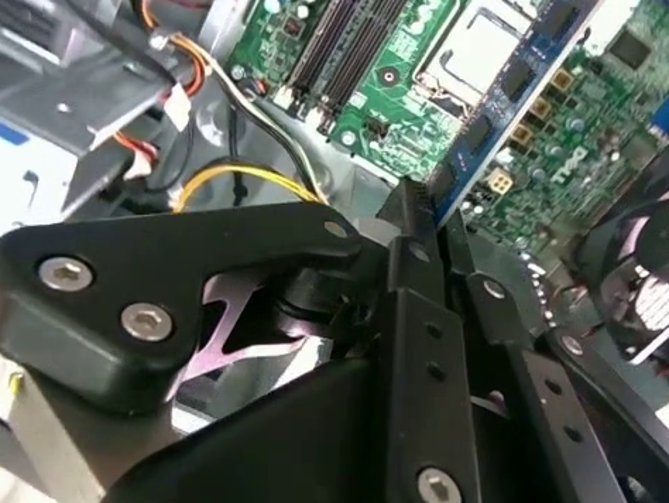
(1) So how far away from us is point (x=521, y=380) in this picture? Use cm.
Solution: about 8.9 centimetres
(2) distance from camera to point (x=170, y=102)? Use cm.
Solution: about 25.7 centimetres
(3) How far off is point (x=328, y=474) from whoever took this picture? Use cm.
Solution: about 6.8 centimetres
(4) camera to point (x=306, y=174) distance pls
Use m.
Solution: about 0.338 metres
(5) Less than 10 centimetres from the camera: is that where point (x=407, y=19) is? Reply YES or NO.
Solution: NO
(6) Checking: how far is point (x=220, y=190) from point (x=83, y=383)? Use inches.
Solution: about 12.1 inches
